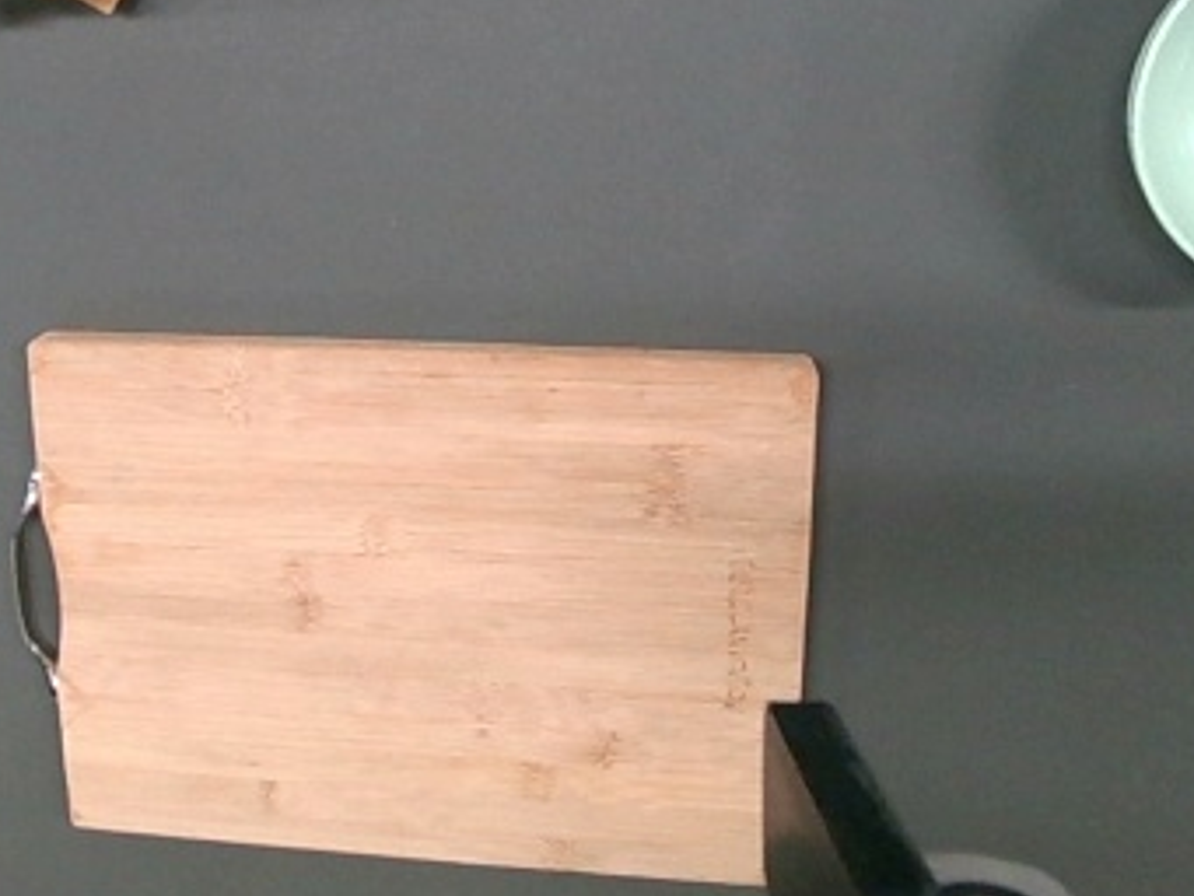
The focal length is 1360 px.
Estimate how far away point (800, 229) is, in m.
0.536
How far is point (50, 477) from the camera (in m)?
0.594
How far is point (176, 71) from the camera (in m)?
0.557
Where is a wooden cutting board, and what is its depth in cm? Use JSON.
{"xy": [428, 600], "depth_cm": 58.0}
